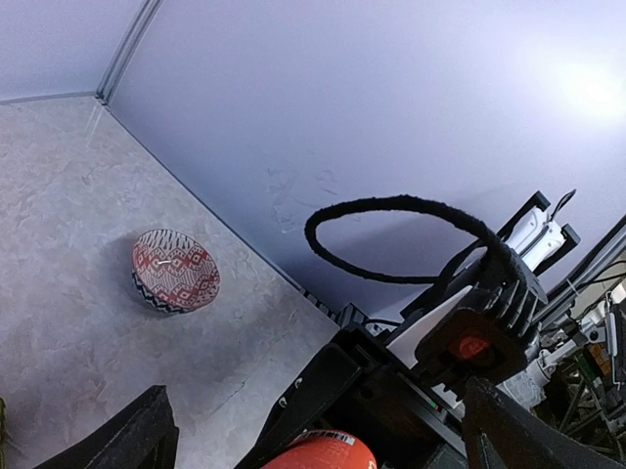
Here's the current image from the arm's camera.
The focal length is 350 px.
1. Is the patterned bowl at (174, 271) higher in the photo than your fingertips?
yes
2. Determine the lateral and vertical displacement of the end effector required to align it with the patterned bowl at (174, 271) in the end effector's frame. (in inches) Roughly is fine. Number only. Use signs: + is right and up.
-7, -6
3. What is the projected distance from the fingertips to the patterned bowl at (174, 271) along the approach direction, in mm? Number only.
307
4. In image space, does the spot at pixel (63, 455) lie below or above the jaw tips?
below
